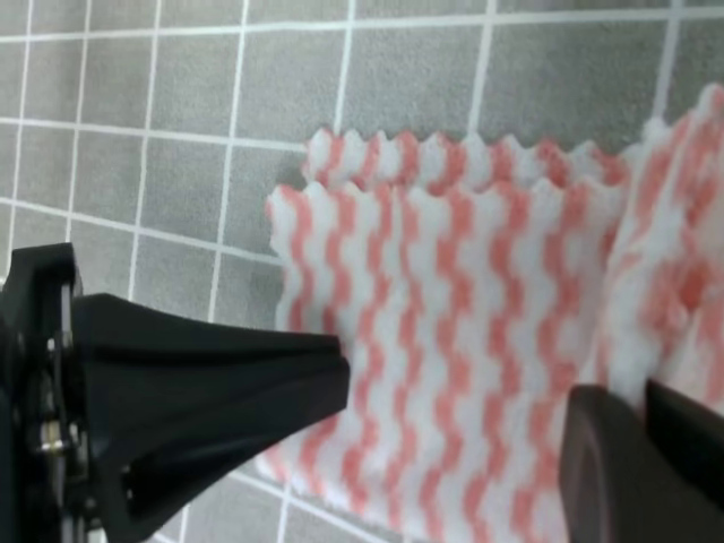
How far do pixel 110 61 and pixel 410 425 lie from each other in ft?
0.640

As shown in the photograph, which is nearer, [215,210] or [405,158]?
[405,158]

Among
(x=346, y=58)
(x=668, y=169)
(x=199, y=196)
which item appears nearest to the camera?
(x=668, y=169)

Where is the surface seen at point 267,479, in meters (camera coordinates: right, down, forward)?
(-0.028, 0.064, 0.237)

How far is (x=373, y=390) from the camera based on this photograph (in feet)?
0.664

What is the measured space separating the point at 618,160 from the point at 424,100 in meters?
0.058

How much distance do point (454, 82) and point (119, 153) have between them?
0.497 feet

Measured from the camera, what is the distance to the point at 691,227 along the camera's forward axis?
5.66 inches

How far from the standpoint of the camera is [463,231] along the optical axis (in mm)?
185

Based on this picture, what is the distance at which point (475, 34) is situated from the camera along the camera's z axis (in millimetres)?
187

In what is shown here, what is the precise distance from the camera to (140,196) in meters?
0.274

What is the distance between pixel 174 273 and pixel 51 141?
100 mm

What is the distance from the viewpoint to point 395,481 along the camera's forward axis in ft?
0.648

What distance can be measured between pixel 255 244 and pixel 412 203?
0.067 metres

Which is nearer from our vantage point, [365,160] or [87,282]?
[365,160]

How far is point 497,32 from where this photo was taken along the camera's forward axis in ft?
0.600

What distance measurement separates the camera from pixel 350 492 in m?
0.206

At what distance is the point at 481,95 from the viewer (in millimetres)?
186

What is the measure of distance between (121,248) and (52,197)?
0.179 ft

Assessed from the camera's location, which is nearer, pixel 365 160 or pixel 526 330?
pixel 526 330

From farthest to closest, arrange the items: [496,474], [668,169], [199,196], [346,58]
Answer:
[199,196] → [346,58] → [496,474] → [668,169]

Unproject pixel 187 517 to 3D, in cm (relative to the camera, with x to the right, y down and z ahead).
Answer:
(-6.1, 8.6, 26.2)

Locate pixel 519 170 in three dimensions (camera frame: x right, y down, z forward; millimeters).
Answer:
(44, -32, 179)
